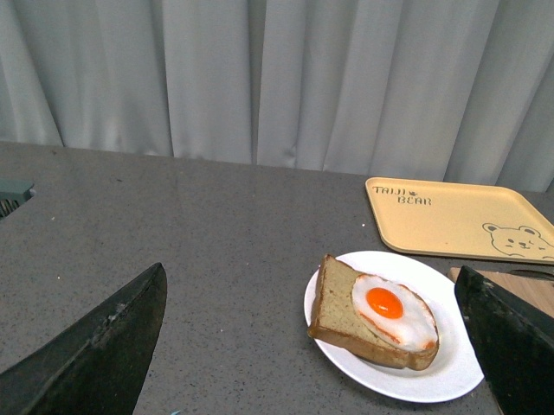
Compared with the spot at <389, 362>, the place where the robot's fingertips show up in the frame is higher.
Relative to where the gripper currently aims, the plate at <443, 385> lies 0.15 m to the right and 0.24 m down.
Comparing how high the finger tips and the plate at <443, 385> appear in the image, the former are higher.
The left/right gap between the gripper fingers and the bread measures 0.05 m to the right.
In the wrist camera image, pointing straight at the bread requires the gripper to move down.
